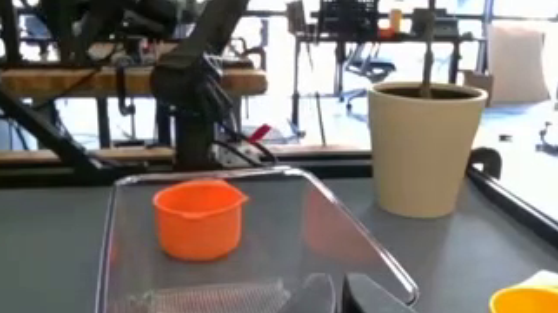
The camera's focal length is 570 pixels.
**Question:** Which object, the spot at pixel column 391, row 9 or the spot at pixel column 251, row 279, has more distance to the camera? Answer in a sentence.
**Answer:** The spot at pixel column 391, row 9 lies farther out.

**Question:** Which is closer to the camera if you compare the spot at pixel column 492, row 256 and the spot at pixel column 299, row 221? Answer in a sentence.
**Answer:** The spot at pixel column 299, row 221 is nearer the lens.

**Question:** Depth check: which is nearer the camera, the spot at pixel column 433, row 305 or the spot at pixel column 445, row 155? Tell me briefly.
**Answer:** The spot at pixel column 433, row 305, I think.

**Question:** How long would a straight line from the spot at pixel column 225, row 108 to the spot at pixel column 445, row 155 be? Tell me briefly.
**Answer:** Somewhere around 290 mm.

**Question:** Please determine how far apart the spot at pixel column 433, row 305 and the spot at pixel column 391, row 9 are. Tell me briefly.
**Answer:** approx 3452 mm

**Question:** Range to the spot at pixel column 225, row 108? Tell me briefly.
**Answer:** Roughly 742 mm from the viewpoint.

